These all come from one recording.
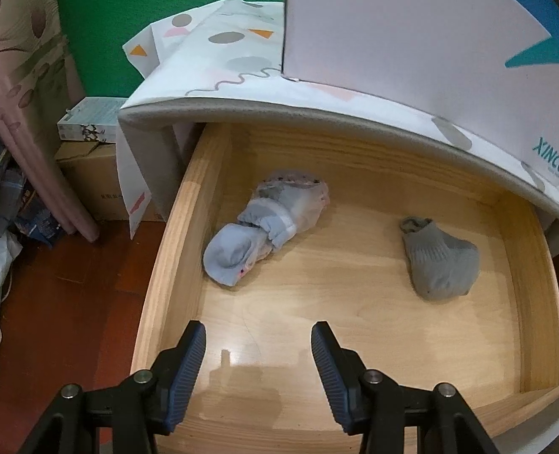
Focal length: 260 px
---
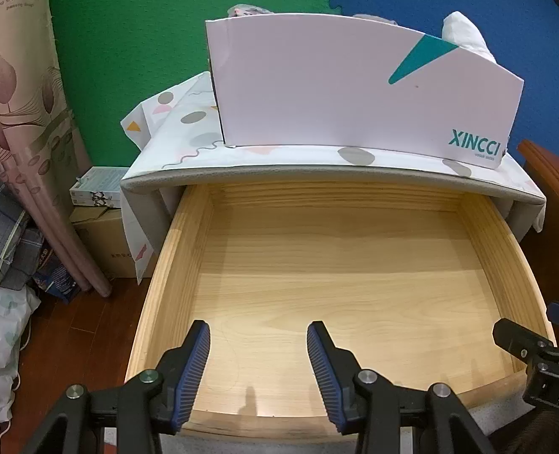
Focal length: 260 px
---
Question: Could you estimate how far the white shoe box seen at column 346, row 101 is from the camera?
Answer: approximately 18.2 centimeters

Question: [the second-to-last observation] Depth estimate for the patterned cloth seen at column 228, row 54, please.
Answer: approximately 15.6 centimeters

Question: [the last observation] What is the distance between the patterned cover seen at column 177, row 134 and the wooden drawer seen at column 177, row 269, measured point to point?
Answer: approximately 13.8 centimeters

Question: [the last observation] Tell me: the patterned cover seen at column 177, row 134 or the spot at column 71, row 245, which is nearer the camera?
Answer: the patterned cover seen at column 177, row 134

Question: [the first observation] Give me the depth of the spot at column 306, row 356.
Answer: approximately 18.4 centimeters

